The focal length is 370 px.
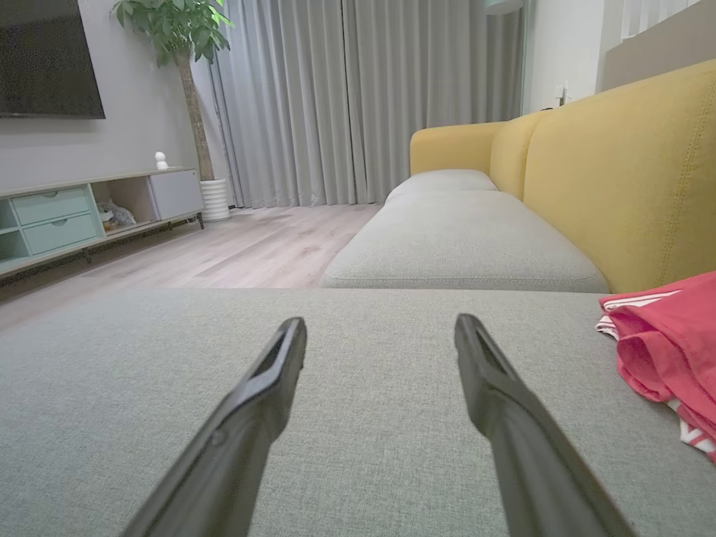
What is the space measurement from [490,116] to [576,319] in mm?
3492

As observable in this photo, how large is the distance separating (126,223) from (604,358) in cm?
294.3

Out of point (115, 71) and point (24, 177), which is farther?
point (115, 71)

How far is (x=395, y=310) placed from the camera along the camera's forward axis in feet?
1.42

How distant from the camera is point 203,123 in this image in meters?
3.39

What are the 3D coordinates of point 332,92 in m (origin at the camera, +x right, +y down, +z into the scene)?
(-0.239, -1.664, 3.635)

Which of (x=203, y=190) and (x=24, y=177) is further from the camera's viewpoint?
(x=203, y=190)

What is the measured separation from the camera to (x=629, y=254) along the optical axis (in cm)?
61.3

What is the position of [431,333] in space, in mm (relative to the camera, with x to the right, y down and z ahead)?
(74, 66, 365)

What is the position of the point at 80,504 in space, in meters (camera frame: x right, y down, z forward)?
(-0.180, 0.153, 0.228)

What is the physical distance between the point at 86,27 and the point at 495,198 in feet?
9.33

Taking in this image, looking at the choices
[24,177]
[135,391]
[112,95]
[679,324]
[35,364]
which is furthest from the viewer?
[112,95]

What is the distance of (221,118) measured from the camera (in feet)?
12.90

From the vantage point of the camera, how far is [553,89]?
2.25m

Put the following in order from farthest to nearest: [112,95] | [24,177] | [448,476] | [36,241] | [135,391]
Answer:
[112,95] > [24,177] > [36,241] > [135,391] > [448,476]

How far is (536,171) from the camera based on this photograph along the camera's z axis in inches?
52.32

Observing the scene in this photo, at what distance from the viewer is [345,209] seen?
3.64m

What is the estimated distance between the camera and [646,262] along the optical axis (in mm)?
576

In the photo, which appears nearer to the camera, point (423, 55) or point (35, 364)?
point (35, 364)

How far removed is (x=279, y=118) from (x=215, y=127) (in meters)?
0.67

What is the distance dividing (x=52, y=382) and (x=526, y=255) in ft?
2.35

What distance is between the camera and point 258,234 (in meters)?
2.78

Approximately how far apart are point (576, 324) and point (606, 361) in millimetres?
73
